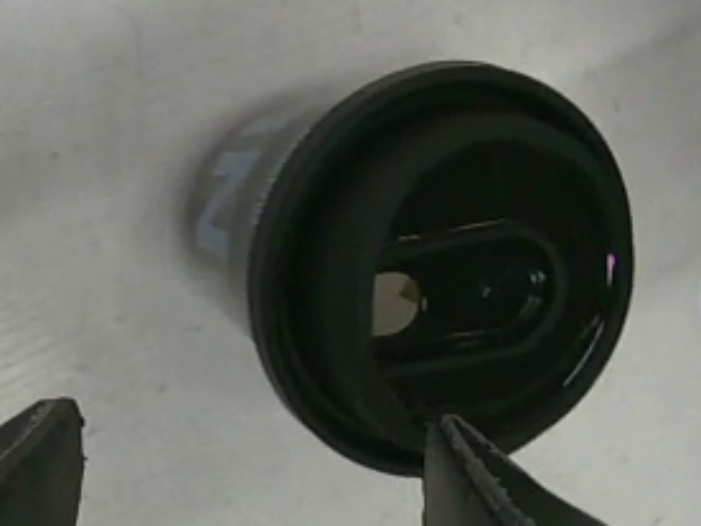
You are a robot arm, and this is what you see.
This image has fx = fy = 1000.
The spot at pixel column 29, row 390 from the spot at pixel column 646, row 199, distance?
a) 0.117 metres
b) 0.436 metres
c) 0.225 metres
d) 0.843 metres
c
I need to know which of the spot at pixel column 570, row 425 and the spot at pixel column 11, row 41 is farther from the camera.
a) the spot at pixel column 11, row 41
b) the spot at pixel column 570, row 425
b
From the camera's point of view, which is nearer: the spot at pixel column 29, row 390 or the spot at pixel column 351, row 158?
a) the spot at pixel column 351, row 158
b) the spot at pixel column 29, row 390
a
